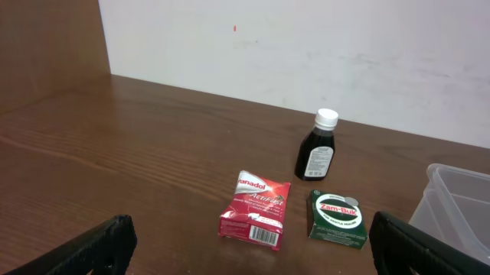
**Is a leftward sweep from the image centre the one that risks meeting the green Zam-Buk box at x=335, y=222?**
no

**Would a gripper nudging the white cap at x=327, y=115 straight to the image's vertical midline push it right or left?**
left

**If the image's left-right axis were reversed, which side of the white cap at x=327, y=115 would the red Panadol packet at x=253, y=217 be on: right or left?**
right

